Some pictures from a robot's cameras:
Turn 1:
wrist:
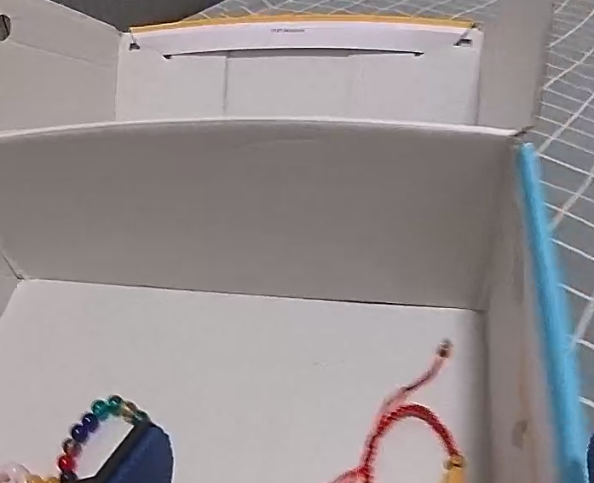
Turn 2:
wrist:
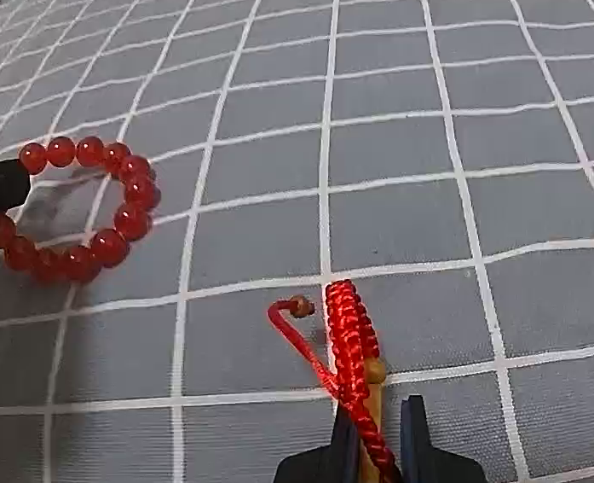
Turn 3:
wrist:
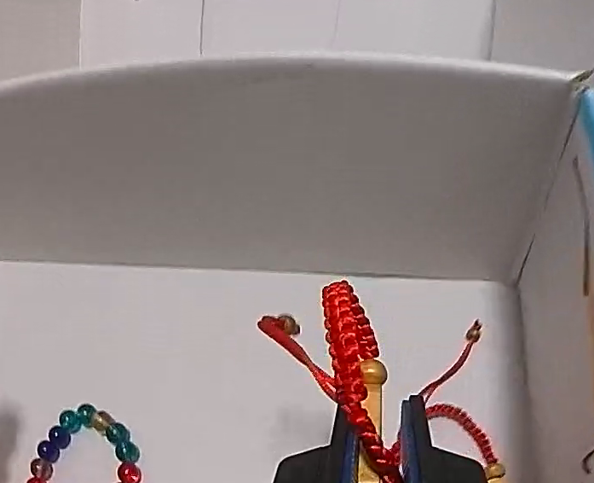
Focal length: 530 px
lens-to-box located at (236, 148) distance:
20.5 cm
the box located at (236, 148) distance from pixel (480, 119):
9.3 cm
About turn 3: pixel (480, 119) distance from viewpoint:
17.5 cm
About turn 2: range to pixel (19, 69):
32.4 cm
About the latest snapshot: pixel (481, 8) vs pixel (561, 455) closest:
pixel (561, 455)
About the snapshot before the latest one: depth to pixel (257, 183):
20.2 cm
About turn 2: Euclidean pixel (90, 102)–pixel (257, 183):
13.1 cm
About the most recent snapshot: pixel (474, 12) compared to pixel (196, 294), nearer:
pixel (196, 294)
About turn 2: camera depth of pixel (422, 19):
25.9 cm
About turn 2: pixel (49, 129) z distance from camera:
26.2 cm
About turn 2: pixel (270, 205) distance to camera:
19.4 cm
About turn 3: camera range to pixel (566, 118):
16.5 cm
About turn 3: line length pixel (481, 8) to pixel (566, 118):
23.7 cm
